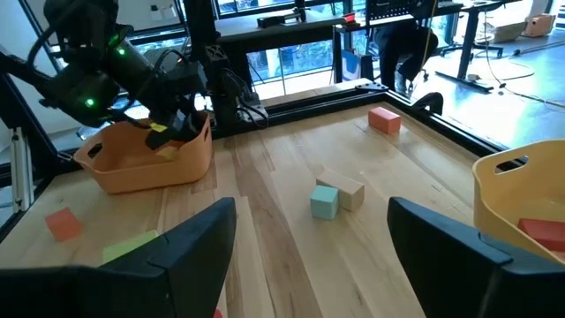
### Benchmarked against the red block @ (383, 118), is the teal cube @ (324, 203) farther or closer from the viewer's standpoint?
Closer

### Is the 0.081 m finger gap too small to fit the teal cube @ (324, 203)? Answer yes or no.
No

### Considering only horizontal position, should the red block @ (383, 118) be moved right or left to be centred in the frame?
Left

